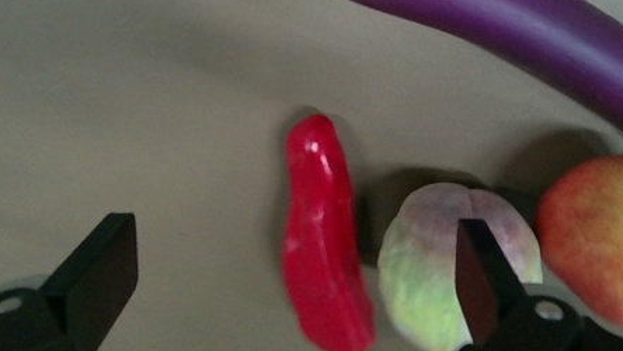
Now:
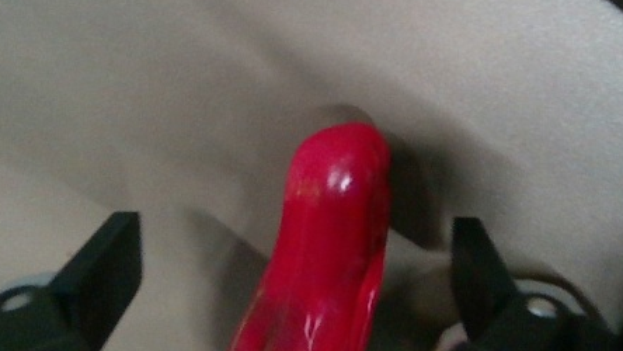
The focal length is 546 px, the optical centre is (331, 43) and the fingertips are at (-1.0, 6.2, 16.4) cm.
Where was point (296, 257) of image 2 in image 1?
[301, 192]
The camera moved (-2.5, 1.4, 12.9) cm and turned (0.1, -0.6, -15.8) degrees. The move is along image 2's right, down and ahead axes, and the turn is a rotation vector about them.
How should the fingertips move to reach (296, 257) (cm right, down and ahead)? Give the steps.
Match in image 1: (301, 192)
Lens distortion: small
Without the rotation = (301, 192) rotated by (-0.1, 0.6, 15.8) degrees = (267, 180)
Disparity in y = 180 - 257 = -77 px
Pixels from centre = 180 - 43 = 137 px
Depth = (focal length * move down - pixels from centre * move ahead) / disparity = (546 * 1.4 - 137 * 12.9) / (-77) = (764.4 - 1767.3) / (-77) = -1002.9 / (-77) = 13.0 cm
Right of the camera = (x - centre x) * depth / focal length = (296 - 331) * 13.0 / 546 = -0.8 cm
Down from the camera = (y - centre y) * depth / focal length = (257 - 43) * 13.0 / 546 = 5.1 cm
Offset = (right, down, depth) - fingertips = (-0.8, 5.1, 13.0) - (-1.0, 6.2, 16.4) = (0.2, -1.1, -3.4) cm
Between the fingers? maybe
